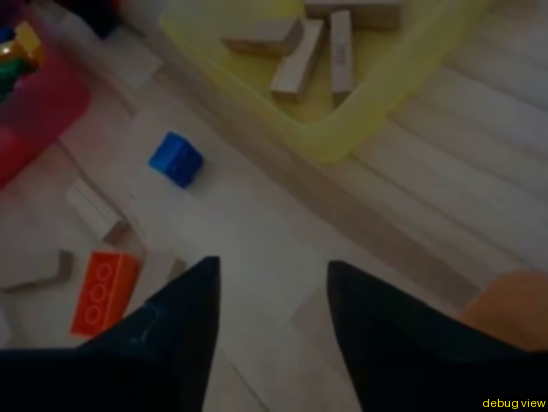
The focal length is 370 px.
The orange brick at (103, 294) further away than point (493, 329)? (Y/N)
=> Y.
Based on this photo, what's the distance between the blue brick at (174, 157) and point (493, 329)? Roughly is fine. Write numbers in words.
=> Nine inches.
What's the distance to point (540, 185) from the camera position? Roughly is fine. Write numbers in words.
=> Nine inches.
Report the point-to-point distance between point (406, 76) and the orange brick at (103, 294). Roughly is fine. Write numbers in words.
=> Ten inches.
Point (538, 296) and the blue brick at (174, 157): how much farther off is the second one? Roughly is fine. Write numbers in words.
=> Five inches.
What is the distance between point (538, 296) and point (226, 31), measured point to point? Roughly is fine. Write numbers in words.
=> Twelve inches.
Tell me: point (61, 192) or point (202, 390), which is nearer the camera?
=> Point (202, 390).
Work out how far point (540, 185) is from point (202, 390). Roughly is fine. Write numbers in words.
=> Nine inches.
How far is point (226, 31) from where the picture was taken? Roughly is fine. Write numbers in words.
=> Thirteen inches.
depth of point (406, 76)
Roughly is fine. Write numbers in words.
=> Ten inches.
